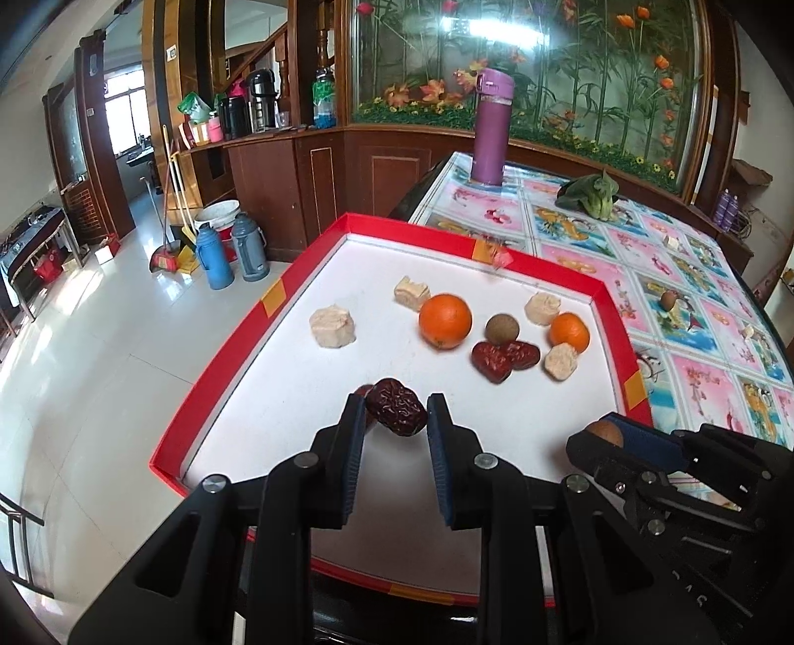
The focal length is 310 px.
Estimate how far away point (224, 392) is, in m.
0.156
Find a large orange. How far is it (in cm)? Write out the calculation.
Pixel: (445, 316)
Endpoints: (423, 303), (465, 336)
Apparent span = sqrt((465 - 423)**2 + (336 - 303)**2) = 53 px
Physical span ~ 3.3 cm
Distance = focal length * physical span / apparent span = 310 * 3.3 / 53 = 19.3 cm
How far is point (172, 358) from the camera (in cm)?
112.3
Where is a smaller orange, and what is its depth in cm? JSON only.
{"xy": [566, 328], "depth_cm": 19.1}
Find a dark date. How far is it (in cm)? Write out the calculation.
Pixel: (392, 404)
Endpoints: (374, 385), (419, 430)
Apparent span = sqrt((419 - 374)**2 + (430 - 385)**2) = 64 px
Physical span ~ 2.6 cm
Distance = focal length * physical span / apparent span = 310 * 2.6 / 64 = 12.6 cm
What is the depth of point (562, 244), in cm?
34.8
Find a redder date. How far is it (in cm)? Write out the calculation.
Pixel: (489, 359)
Endpoints: (474, 346), (508, 376)
Apparent span = sqrt((508 - 474)**2 + (376 - 346)**2) = 45 px
Physical span ~ 2.8 cm
Distance = focal length * physical span / apparent span = 310 * 2.8 / 45 = 19.3 cm
